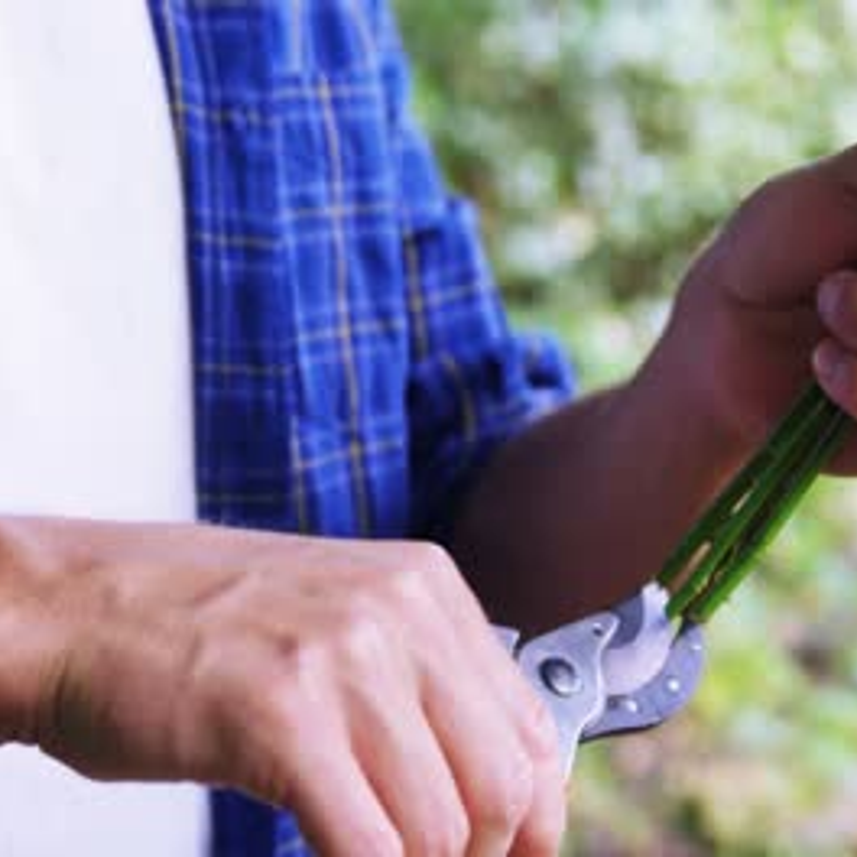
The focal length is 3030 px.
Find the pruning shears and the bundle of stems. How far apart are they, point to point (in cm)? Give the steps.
Pruning shears: pixel (611, 670), depth ~ 95.9 cm
Bundle of stems: pixel (751, 508), depth ~ 100.2 cm
Difference in the image plane ~ 7.0 cm
Depth difference = 100.2 - 95.9 = 4.3 cm
Straight-line distance = sqrt(difference in the image plane**2 + depth difference**2) = sqrt(7.0**2 + 4.3**2) = 8.2 cm
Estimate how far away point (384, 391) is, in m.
1.19
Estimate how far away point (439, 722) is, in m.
0.83
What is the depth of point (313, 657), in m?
0.82
